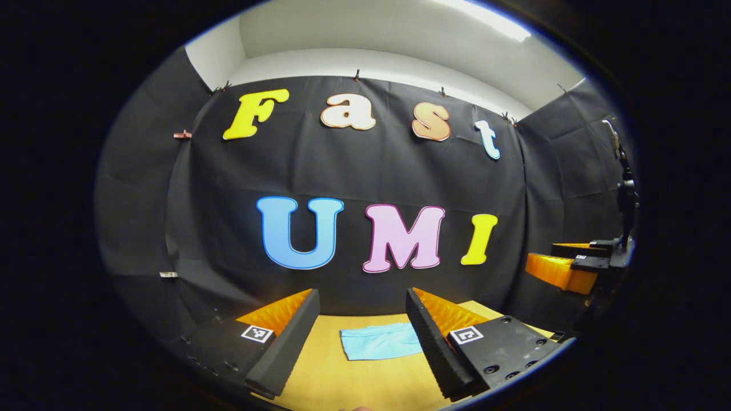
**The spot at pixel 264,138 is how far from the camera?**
about 59.5 centimeters

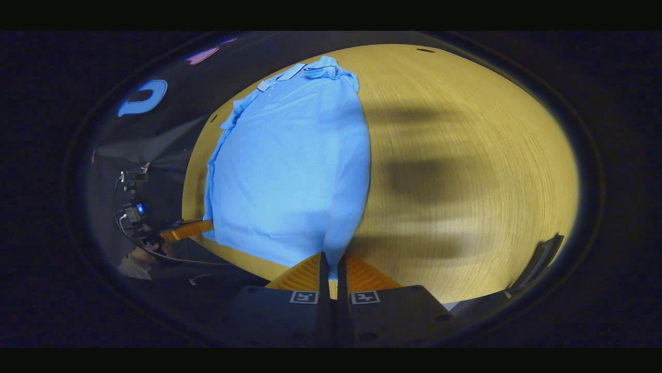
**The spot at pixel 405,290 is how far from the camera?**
about 7.0 centimeters

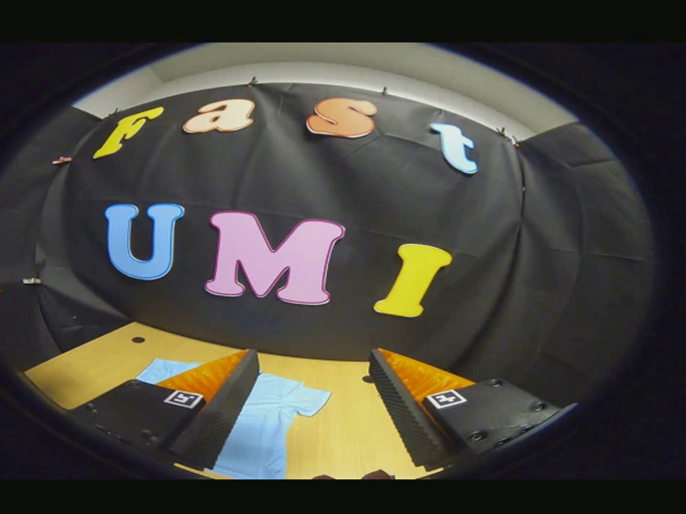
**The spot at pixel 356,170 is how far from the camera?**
about 52.8 centimeters

